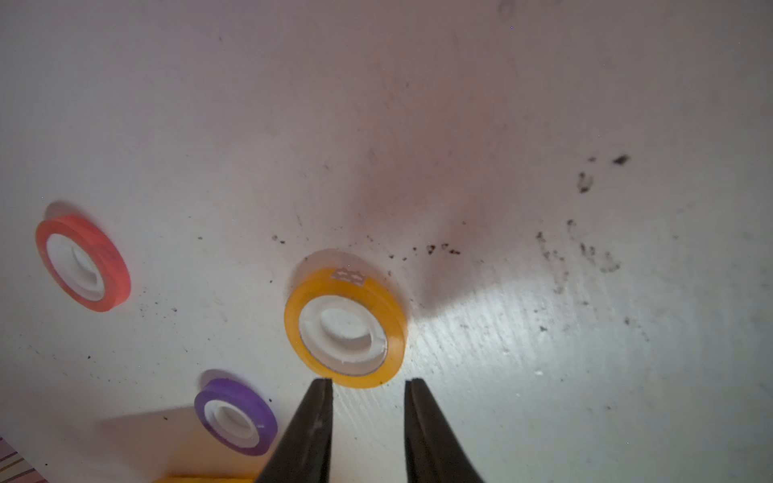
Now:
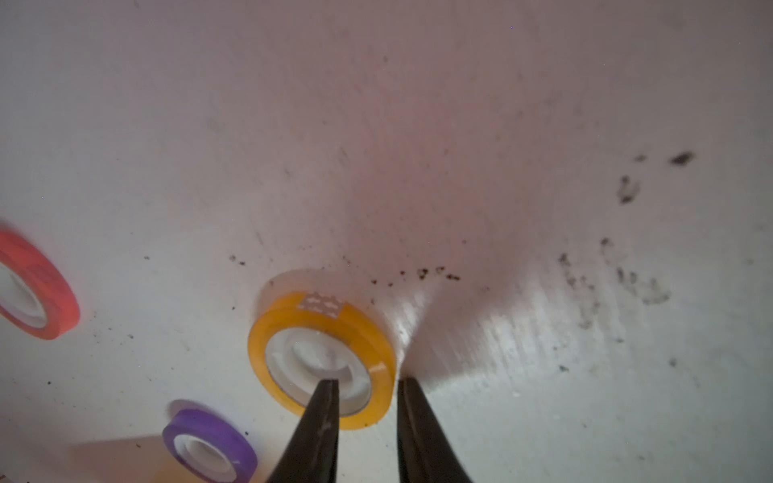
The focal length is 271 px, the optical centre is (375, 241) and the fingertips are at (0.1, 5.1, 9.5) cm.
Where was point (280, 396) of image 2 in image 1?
[308, 359]
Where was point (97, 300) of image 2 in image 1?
[148, 276]
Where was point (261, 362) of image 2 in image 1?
[295, 328]
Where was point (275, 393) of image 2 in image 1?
[304, 356]
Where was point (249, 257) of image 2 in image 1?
[289, 237]
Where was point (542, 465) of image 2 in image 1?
[528, 419]
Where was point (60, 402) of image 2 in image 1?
[96, 376]
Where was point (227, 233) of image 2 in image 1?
[272, 217]
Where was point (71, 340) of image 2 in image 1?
[119, 314]
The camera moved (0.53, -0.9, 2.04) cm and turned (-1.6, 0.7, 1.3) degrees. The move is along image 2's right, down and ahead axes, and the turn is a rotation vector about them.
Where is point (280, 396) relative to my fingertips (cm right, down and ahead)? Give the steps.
In image 1: (308, 359)
Lens distortion: small
Corrected for the turn = (308, 359) rotated by (1.6, -0.7, -1.3) degrees = (308, 352)
Parallax in y = 352 - 396 = -44 px
Pixels from centre = 352 - 241 = 111 px
Depth = (focal length · move down - pixels from centre · move ahead) / parallax = (271 · (-0.9) - 111 · 2.04) / (-44) = (-243.9 - 226.44) / (-44) = -470.34 / (-44) = 10.7 cm
Right of the camera ≈ -3.8 cm
Down from the camera ≈ 5.7 cm
From the fingertips = (right, down, depth) - fingertips = (-3.8, 5.7, 10.7) - (0.1, 5.1, 9.5) = (-3.9, 0.6, 1.2) cm
Between the fingers? maybe
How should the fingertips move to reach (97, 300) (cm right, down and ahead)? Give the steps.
In image 1: (148, 276)
Lens distortion: small
Corrected for the turn = (148, 276) rotated by (1.6, -0.7, -1.3) degrees = (144, 274)
Parallax in x = 144 - 97 = 47 px
Pixels from centre = 144 - 375 = -231 px
Depth = (focal length · move right - pixels from centre · move ahead) / parallax = (271 · 0.53 - (-231) · 2.04) / 47 = (143.63 - (-471.24)) / 47 = 614.87 / 47 = 13.1 cm
Right of the camera ≈ -13.5 cm
Down from the camera ≈ 2.7 cm
From the fingertips = (right, down, depth) - fingertips = (-13.5, 2.7, 13.1) - (0.1, 5.1, 9.5) = (-13.6, -2.4, 3.6) cm
Between the fingers? no
